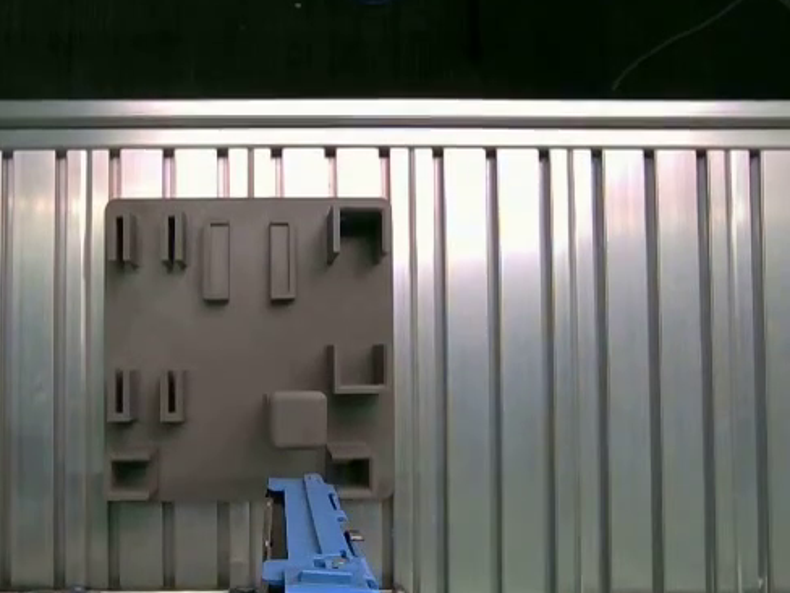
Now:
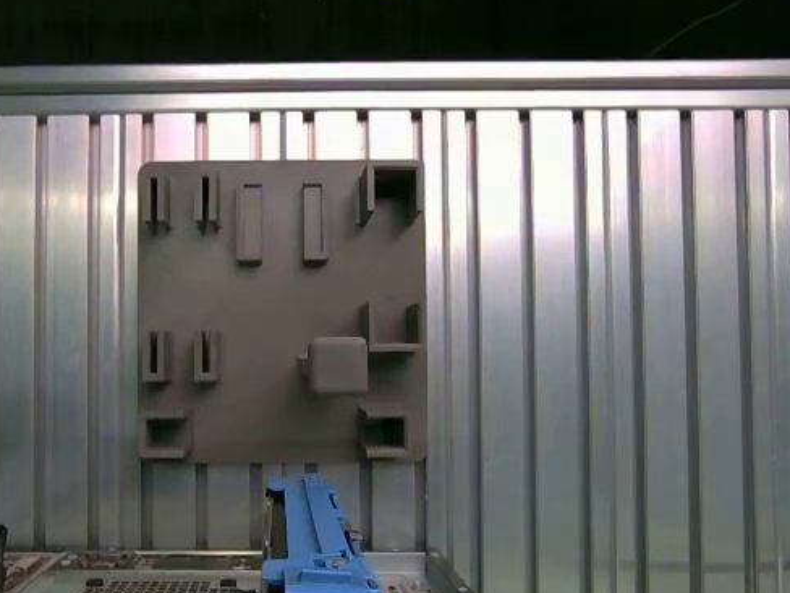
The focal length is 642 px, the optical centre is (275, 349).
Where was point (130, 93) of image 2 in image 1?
[98, 128]
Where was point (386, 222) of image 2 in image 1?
[353, 260]
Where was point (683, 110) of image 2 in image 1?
[647, 150]
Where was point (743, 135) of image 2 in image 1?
[705, 175]
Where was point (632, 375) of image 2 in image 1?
[596, 412]
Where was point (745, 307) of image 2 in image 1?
[707, 344]
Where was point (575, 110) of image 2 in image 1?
[541, 149]
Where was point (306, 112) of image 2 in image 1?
[274, 149]
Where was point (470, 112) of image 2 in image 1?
[437, 150]
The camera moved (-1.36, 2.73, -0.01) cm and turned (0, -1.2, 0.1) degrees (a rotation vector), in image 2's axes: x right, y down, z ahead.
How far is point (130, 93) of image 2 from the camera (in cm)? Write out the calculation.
Same point in image 1: (98, 128)
Lens distortion: small
Without the rotation = (98, 128) rotated by (0, 1.2, -0.1) degrees = (112, 130)
Shift in y = 130 - 93 = 37 px
Pixels from centre = 130 - 349 = -219 px
Depth = (focal length * move down - pixels from centre * move ahead) / shift = (642 * 2.73 - (-219) * (-0.01)) / 37 = (1752.66 - 2.19) / 37 = 1750.47 / 37 = 47.3 cm
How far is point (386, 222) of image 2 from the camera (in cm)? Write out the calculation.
Same point in image 1: (353, 260)
Lens distortion: small
Without the rotation = (353, 260) rotated by (0, 1.2, -0.1) degrees = (367, 260)
Shift in y = 260 - 222 = 38 px
Pixels from centre = 260 - 349 = -89 px
Depth = (focal length * move down - pixels from centre * move ahead) / shift = (642 * 2.73 - (-89) * (-0.01)) / 38 = (1752.66 - 0.89) / 38 = 1751.77 / 38 = 46.1 cm
